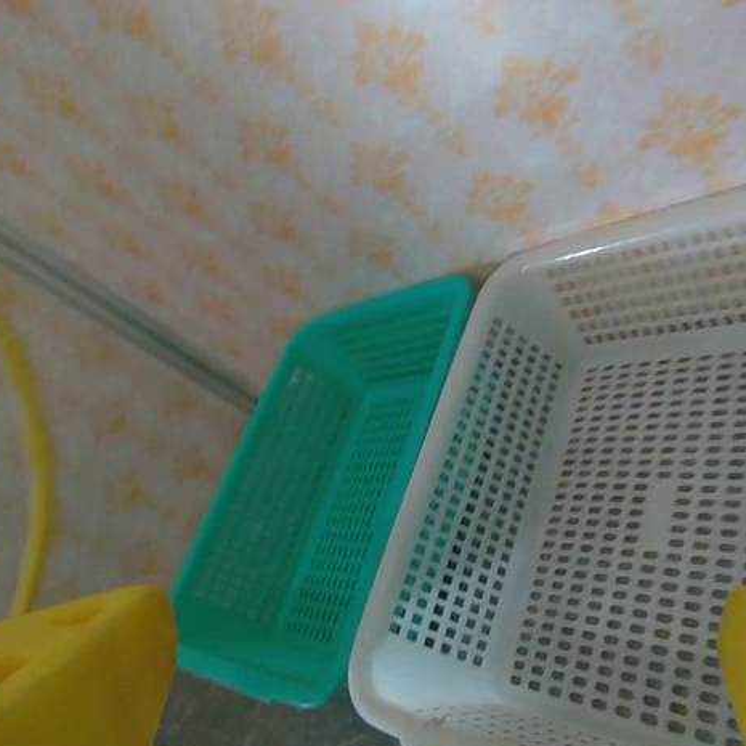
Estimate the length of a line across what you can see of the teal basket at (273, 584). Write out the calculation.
True size ≈ 35.5 cm
Opposite edges: (239, 691), (372, 301)
Size in pixels = √((372 - 239)² + (691 - 301)²) = 412 px
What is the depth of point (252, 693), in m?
0.426
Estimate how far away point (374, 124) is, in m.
0.439
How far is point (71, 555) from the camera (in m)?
0.751
